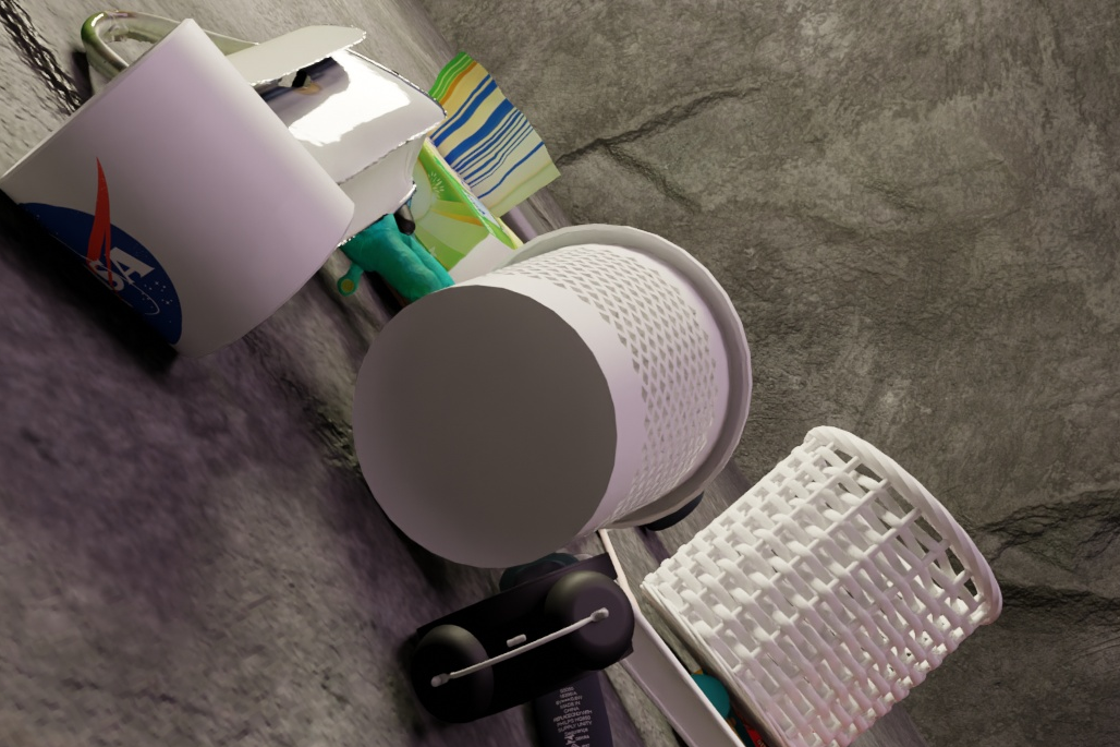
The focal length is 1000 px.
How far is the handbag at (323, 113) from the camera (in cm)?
50.3
